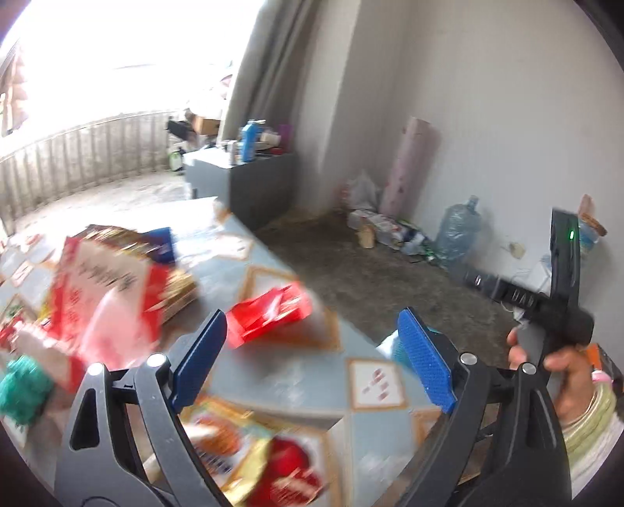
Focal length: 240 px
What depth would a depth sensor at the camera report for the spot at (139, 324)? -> 0.19 meters
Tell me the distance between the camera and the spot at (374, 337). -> 0.87 meters
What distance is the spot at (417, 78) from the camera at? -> 1.26 meters
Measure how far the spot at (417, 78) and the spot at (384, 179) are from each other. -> 0.84 meters
